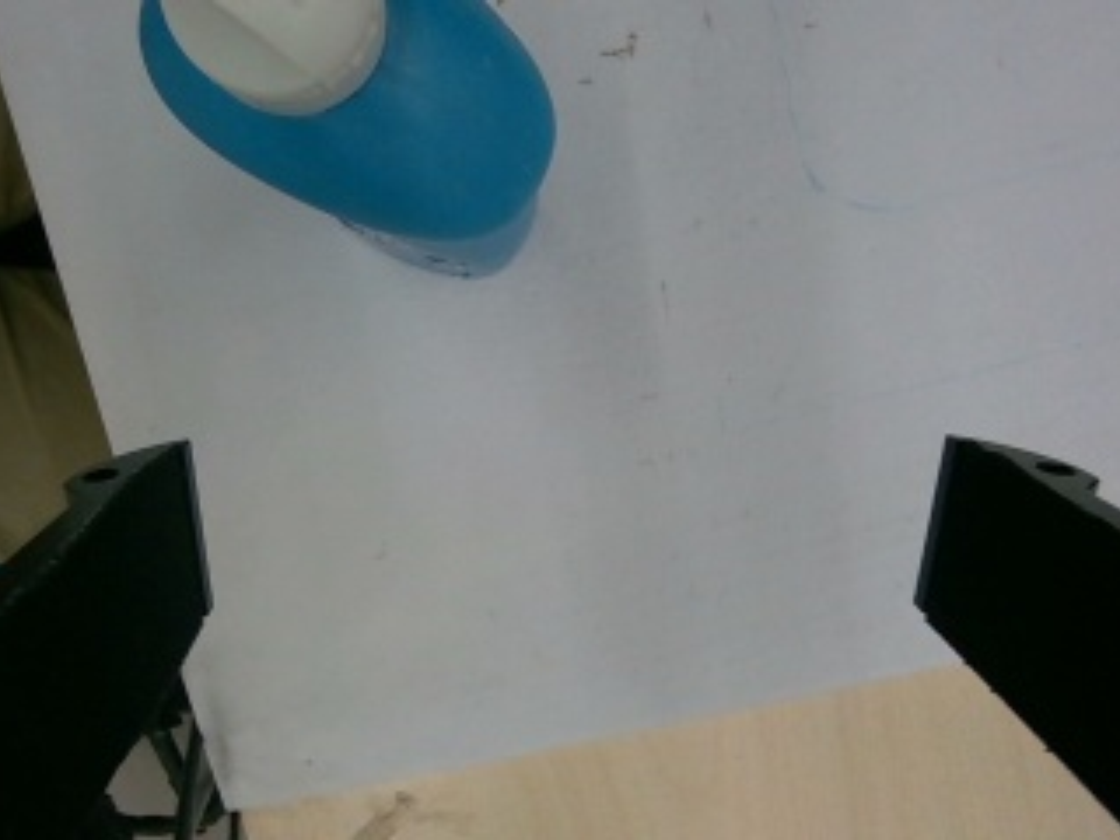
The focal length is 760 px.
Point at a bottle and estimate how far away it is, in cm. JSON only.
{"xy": [369, 99], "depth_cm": 13.0}
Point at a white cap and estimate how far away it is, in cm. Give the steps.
Position in the image: (285, 50)
Endpoints: (190, 57), (376, 57)
Size in pixels = 376 - 190 = 186 px
True size ≈ 2.8 cm
Depth = focal length * true size / size in pixels = 760 * 2.8 / 186 = 11.4 cm
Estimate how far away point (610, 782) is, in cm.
33.5
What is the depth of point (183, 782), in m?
0.336
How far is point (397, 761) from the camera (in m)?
0.333
